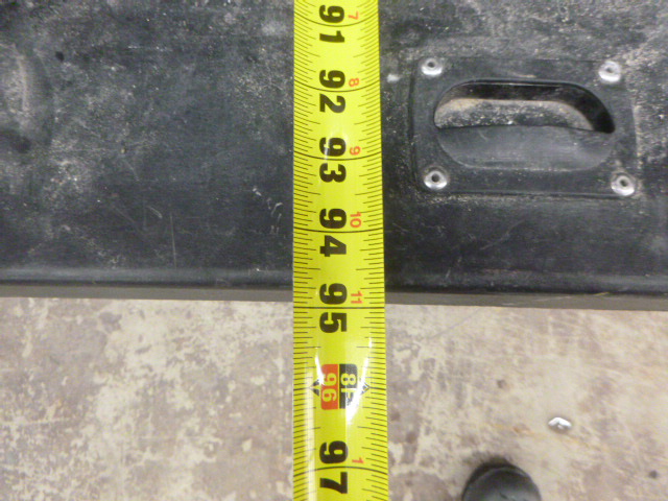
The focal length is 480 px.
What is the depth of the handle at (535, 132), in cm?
18.6
